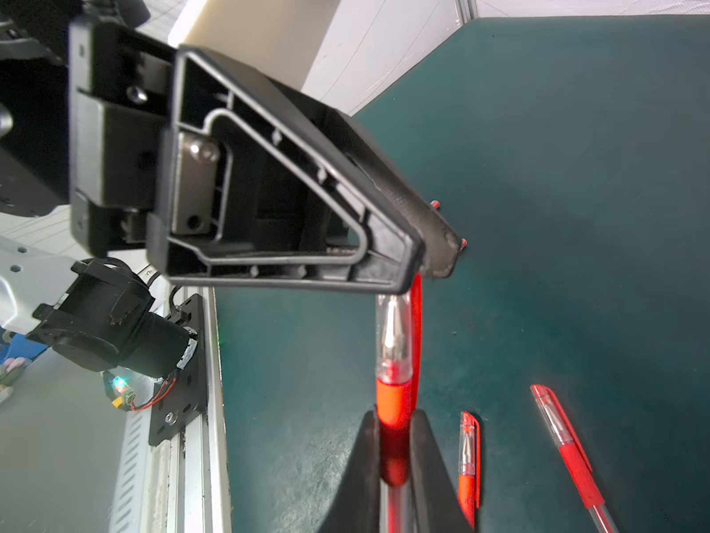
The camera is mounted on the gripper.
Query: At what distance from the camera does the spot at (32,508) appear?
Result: 40.5 cm.
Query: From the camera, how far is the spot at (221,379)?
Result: 37.1 cm.
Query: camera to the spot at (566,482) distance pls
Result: 17.1 cm.
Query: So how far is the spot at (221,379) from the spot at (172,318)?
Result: 16.6 cm.
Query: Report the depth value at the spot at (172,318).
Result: 48.0 cm.
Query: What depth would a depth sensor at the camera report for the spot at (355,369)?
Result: 28.9 cm.
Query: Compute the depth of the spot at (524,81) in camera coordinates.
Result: 41.8 cm.
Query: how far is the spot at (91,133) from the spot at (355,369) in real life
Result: 24.4 cm.
